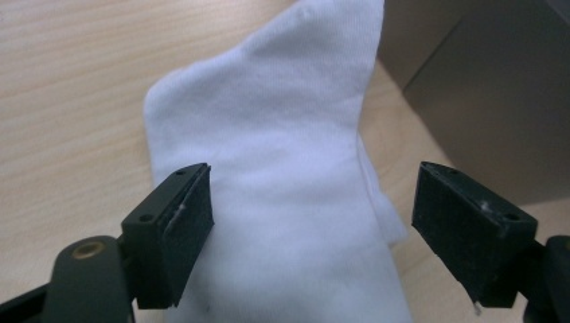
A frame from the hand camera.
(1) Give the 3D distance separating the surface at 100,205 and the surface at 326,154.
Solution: I'd say 3.5 inches.
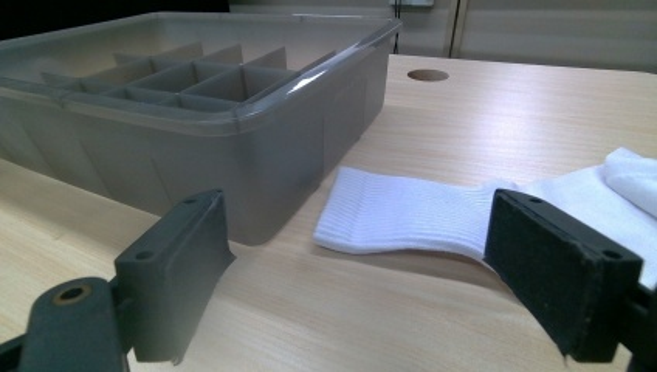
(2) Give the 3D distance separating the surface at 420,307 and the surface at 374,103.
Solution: I'd say 7.4 inches.
